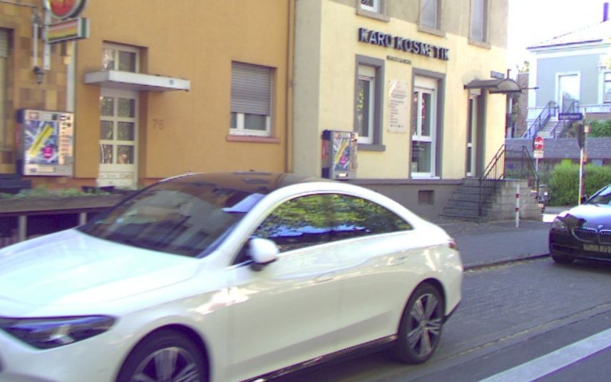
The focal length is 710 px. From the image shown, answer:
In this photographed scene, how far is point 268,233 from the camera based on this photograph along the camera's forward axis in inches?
196

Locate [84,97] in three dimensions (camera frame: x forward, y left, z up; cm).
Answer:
(1159, 375, 154)

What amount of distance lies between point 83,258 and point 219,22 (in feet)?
34.7

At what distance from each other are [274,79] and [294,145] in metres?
1.47

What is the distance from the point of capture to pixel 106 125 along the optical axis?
40.3ft

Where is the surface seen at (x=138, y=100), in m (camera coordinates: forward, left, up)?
(12.88, 3.10, 1.64)

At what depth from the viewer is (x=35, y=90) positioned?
35.6 ft

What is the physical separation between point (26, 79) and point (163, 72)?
9.47 feet

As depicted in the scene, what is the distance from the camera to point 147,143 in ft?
41.9

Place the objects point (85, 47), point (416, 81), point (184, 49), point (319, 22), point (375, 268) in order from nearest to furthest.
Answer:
1. point (375, 268)
2. point (85, 47)
3. point (184, 49)
4. point (319, 22)
5. point (416, 81)

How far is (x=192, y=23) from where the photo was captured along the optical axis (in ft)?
44.3

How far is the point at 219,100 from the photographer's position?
46.4 feet

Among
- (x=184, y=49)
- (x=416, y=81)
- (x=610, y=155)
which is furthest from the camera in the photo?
(x=610, y=155)

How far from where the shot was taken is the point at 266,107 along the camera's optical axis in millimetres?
15531

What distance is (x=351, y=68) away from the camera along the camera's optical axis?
53.5 feet

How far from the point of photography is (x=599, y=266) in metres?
12.1

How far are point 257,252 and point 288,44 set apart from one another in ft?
38.7

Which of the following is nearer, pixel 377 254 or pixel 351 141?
pixel 377 254

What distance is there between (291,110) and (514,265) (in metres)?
5.93

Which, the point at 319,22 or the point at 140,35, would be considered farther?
the point at 319,22

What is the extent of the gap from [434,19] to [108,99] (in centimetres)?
975

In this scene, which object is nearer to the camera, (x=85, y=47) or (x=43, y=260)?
(x=43, y=260)

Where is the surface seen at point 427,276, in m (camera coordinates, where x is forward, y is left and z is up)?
(6.08, -0.95, -0.66)
